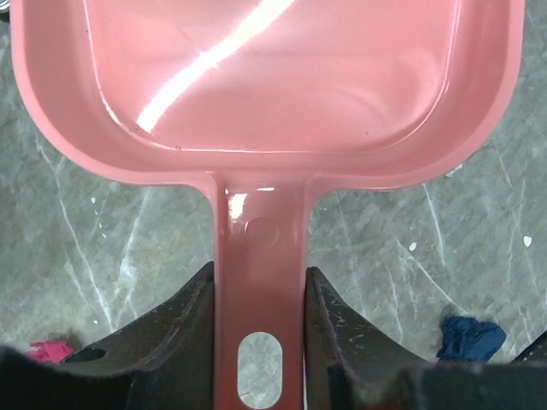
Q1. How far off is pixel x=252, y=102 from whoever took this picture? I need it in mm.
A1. Its depth is about 150 mm.

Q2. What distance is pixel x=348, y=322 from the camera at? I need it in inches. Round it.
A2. That's 4 in.

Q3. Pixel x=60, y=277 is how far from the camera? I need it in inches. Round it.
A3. Roughly 14 in from the viewpoint.

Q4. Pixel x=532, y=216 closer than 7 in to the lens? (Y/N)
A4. N

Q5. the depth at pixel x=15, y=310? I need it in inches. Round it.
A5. I'd say 14 in.

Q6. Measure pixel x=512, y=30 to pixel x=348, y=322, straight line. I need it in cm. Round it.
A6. It comes to 9 cm.

